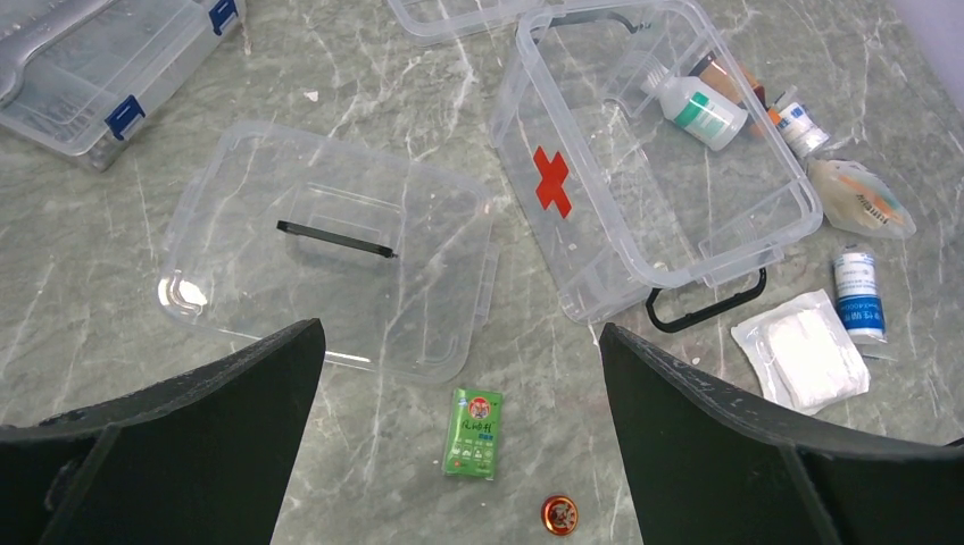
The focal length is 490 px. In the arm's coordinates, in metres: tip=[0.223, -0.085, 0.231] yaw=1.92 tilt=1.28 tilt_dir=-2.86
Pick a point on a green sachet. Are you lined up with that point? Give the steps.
Green sachet: pixel (473, 420)
Going straight down, the gripper lands at: (400, 413)
Gap right in the picture ≈ 0.049 m
Gap up in the picture ≈ -0.005 m
Picture right, in the arm's axes = (cos(yaw), sin(yaw)) = (cos(1.92), sin(1.92)) = (-0.342, 0.940)
Picture up, in the arm's axes = (-sin(yaw), cos(yaw)) = (-0.940, -0.342)
Move = gap right × picture right + gap up × picture up = 0.049 × (-0.342, 0.940) + (-0.005) × (-0.940, -0.342) = (-0.012, 0.048) m
Goal = tip + move = (0.223, -0.085) + (-0.012, 0.048) = (0.211, -0.037) m
Length of the move = √((-0.012)² + 0.048²) = 0.049 m
Lined up (within 0.02 m)? 0.049 ≥ 0.02, so no
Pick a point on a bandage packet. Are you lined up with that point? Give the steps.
Bandage packet: pixel (795, 341)
Going straight down, the gripper lands at: (400, 413)
Gap right in the picture ≈ 0.335 m
Gap up in the picture ≈ 0.071 m
Picture right, in the arm's axes = (cos(yaw), sin(yaw)) = (cos(1.92), sin(1.92)) = (-0.342, 0.940)
Picture up, in the arm's axes = (-sin(yaw), cos(yaw)) = (-0.940, -0.342)
Move = gap right × picture right + gap up × picture up = 0.335 × (-0.342, 0.940) + 0.071 × (-0.940, -0.342) = (-0.181, 0.291) m
Goal = tip + move = (0.223, -0.085) + (-0.181, 0.291) = (0.042, 0.206) m
Length of the move = √((-0.181)² + 0.291²) = 0.343 m
Lined up (within 0.02 m)? 0.343 ≥ 0.02, so no
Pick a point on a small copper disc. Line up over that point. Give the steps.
Small copper disc: pixel (561, 513)
Going straight down, the gripper lands at: (400, 413)
Gap right in the picture ≈ 0.117 m
Gap up in the picture ≈ -0.066 m
Picture right, in the arm's axes = (cos(yaw), sin(yaw)) = (cos(1.92), sin(1.92)) = (-0.342, 0.940)
Picture up, in the arm's axes = (-sin(yaw), cos(yaw)) = (-0.940, -0.342)
Move = gap right × picture right + gap up × picture up = 0.117 × (-0.342, 0.940) + (-0.066) × (-0.940, -0.342) = (0.022, 0.133) m
Goal = tip + move = (0.223, -0.085) + (0.022, 0.133) = (0.245, 0.048) m
Length of the move = √(0.022² + 0.133²) = 0.135 m
Lined up before moving (within 0.02 m)? 0.135 ≥ 0.02, so no
